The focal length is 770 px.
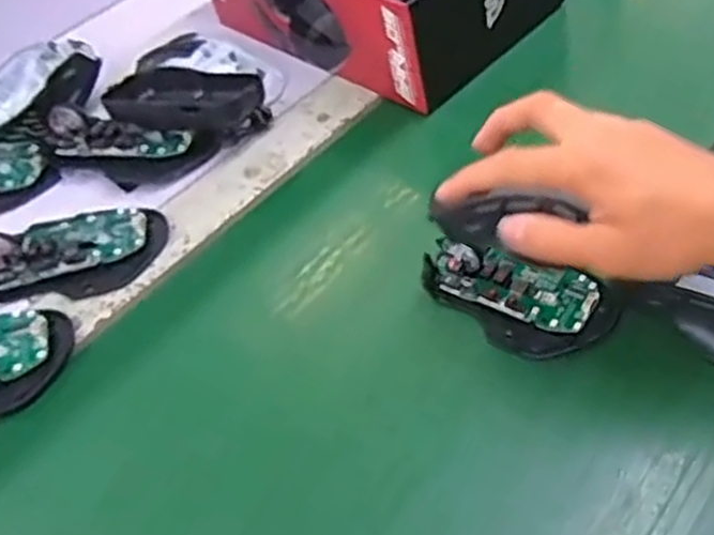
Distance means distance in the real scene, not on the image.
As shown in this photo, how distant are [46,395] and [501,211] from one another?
0.921ft

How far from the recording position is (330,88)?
624 millimetres

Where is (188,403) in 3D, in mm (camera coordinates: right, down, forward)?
(-94, 81, 477)

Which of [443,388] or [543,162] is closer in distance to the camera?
[543,162]

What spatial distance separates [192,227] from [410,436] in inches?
8.10

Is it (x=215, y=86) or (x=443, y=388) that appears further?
(x=215, y=86)

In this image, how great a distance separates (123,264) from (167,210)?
0.170ft

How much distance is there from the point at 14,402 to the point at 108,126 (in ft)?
0.717

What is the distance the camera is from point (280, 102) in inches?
24.48

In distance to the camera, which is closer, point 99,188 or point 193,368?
point 193,368

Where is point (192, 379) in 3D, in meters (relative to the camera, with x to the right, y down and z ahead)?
(-0.093, 0.067, 0.484)

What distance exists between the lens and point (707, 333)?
386mm

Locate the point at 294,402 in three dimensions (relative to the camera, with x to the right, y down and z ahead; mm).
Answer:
(-34, 83, 484)

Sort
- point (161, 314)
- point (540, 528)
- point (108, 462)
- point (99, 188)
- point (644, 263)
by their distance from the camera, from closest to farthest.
point (644, 263), point (540, 528), point (108, 462), point (161, 314), point (99, 188)

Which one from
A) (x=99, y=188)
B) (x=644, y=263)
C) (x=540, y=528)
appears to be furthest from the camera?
(x=99, y=188)

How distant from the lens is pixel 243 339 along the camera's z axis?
0.499 metres

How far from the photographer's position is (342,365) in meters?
0.496

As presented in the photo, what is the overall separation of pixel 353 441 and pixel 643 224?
227 mm

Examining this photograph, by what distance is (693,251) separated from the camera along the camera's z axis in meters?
0.325

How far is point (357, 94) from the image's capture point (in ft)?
2.009

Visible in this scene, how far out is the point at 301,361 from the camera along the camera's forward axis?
0.496 meters

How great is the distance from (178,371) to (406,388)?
5.31 inches

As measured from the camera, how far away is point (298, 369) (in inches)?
19.46
